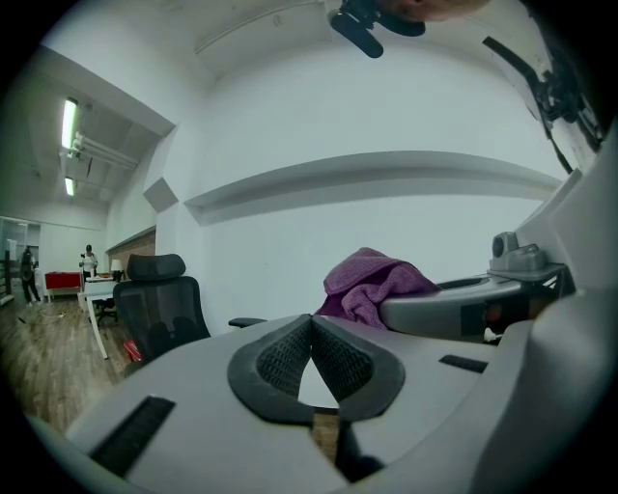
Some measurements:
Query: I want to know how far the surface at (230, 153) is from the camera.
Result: 76 cm.
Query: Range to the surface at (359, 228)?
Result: 71 cm.
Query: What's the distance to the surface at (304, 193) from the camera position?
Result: 79 cm.
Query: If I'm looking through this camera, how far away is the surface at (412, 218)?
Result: 65 cm.
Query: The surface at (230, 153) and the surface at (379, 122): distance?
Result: 88 cm.
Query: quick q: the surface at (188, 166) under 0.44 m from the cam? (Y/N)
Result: N.
